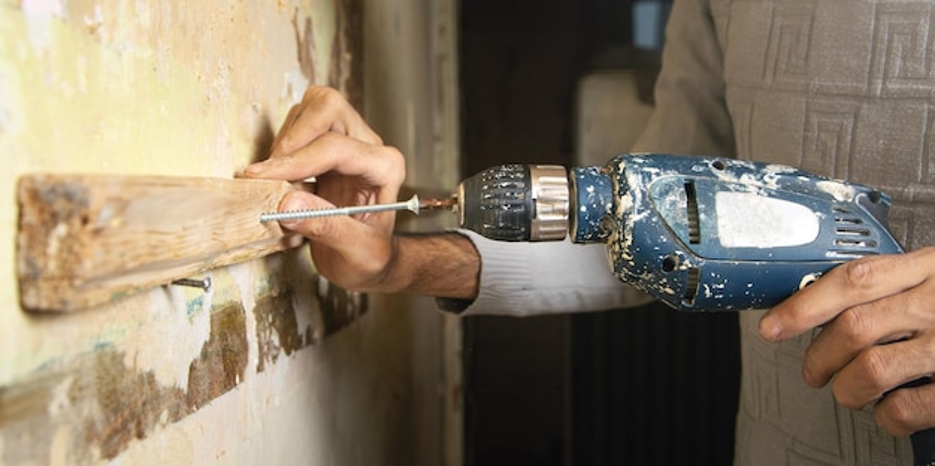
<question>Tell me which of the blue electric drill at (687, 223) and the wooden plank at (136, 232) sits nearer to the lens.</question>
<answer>The wooden plank.</answer>
